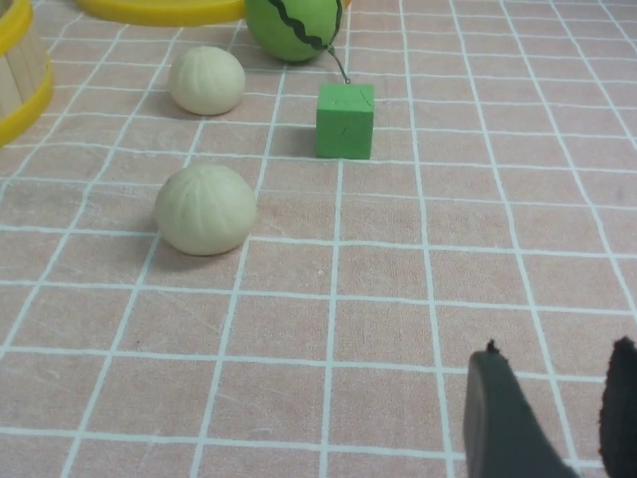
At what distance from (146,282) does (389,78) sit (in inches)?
10.71

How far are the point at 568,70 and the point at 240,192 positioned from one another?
0.321 m

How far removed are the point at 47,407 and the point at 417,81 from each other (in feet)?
1.168

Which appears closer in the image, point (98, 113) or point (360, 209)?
point (360, 209)

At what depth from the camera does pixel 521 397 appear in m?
0.094

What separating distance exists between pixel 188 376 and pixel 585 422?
0.172 m

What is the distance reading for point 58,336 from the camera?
28.6cm

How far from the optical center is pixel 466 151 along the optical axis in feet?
1.332

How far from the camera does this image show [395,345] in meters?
0.282

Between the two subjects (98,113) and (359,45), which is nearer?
(98,113)

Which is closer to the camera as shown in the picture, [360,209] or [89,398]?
[89,398]

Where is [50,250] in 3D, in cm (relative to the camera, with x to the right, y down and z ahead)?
(-14.7, 0.6, 33.1)

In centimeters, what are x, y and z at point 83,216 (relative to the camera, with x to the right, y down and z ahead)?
(-13.7, -1.3, 35.3)

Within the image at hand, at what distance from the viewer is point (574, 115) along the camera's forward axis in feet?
1.442

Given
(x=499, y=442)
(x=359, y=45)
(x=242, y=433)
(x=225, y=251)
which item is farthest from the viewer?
(x=359, y=45)

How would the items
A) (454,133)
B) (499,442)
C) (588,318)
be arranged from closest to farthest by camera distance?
(499,442), (588,318), (454,133)

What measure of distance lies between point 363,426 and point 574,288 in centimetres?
13.9

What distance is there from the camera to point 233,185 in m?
0.320

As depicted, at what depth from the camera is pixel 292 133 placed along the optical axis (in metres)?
0.422

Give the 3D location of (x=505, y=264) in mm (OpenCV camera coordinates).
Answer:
(101, 14, 323)

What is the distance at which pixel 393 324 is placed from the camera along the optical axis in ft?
0.957

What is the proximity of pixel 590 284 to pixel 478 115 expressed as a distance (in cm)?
17.3

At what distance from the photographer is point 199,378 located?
0.268m
